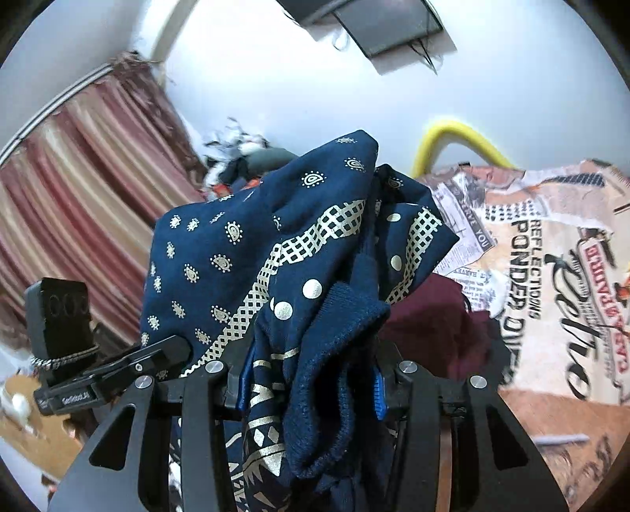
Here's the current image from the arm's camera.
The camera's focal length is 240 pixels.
How far does the surface at (230, 80) sit from the maroon cloth near (429, 327), in cm? Tell me briefly. Estimated: 176.4 cm.
From where this photo was taken, how far away is the surface at (230, 312), in cm? Tell me briefly. I'd estimate 13.5 cm.
Let me check the distance from the surface at (295, 119) to the surface at (447, 356). I need it in cm. Tell me briefly. I'd say 150.0 cm.
depth from camera for the maroon cloth near (429, 327)
I need it in cm. Tell me briefly. Around 22.4 cm.
Find which of the surface at (253, 155) and the surface at (500, 215) lies farther from the camera. Tell me briefly. the surface at (253, 155)
Tell me the distance between the camera and the surface at (230, 80). I need it in cm. Tell me briefly. Roughly 124.6 cm from the viewpoint.
The surface at (447, 356) is how far from the camera, in cm? Tell me briefly. Looks like 19.2 cm.
